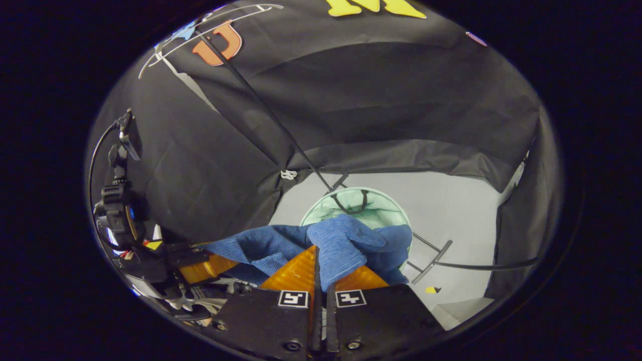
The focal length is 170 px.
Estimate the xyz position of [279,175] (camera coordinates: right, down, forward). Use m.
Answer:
(-0.296, -0.072, 1.091)

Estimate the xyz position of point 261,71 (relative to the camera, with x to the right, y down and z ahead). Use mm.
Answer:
(-220, -462, 416)

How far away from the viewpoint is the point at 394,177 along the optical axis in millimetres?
843

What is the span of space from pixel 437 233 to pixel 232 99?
110.7 cm

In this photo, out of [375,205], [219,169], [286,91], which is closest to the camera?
[375,205]

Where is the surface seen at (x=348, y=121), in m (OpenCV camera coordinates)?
(0.112, -0.303, 0.626)

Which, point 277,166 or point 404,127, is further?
point 277,166

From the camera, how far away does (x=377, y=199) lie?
0.371 meters

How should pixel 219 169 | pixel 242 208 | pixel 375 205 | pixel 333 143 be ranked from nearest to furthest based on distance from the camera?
pixel 375 205
pixel 333 143
pixel 219 169
pixel 242 208

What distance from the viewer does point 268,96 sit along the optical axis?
0.531 metres

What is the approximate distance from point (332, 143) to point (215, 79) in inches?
26.24

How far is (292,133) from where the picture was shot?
2.416 ft

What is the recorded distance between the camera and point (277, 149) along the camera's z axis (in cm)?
85.2

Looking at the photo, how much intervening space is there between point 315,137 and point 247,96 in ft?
1.274

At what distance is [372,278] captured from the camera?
8.4 cm

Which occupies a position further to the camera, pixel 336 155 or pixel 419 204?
pixel 336 155

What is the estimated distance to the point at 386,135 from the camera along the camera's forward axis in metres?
0.665

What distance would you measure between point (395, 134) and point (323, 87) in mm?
391

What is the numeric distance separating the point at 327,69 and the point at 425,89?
1.176ft

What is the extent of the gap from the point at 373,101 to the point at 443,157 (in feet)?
1.631

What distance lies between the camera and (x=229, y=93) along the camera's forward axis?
0.500 metres

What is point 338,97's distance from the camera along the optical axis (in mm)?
517

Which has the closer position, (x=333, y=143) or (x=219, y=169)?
(x=333, y=143)
